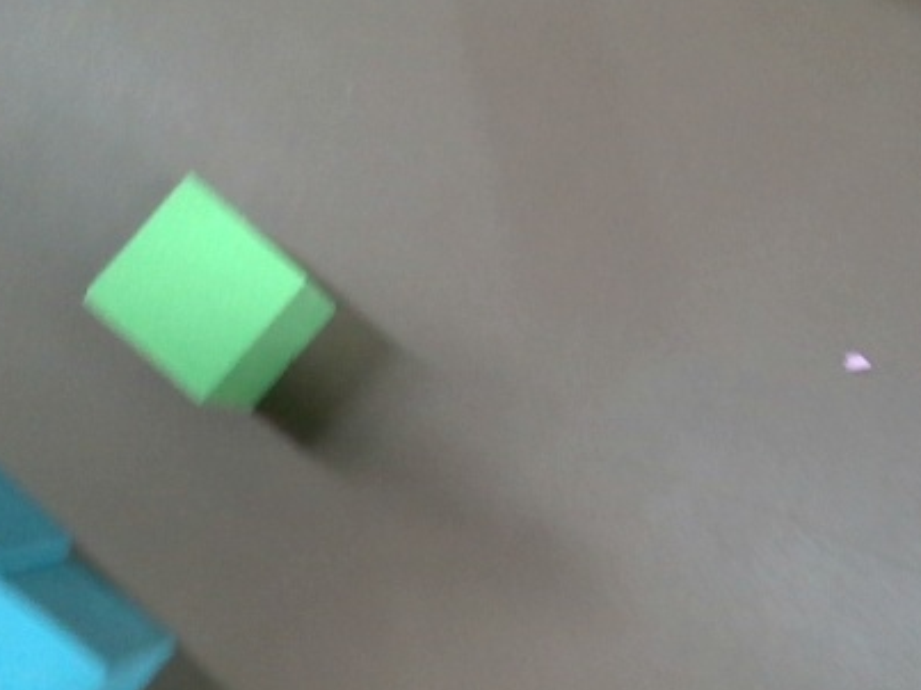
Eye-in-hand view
Horizontal move in the image needed to bring the green cube at pixel (199, 291) to the light blue cube at pixel (46, 654): left.
In image terms, the vertical direction the light blue cube at pixel (46, 654) must move to reach the green cube at pixel (199, 291) is up.
